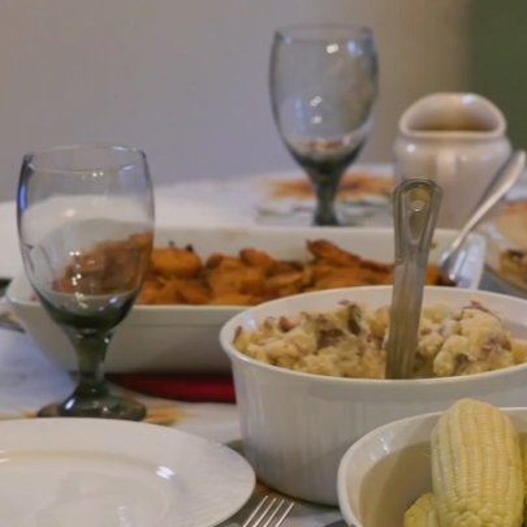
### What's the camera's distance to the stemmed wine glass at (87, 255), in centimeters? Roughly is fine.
About 144cm

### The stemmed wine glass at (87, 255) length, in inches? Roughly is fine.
About 7in

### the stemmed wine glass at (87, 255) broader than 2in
Yes

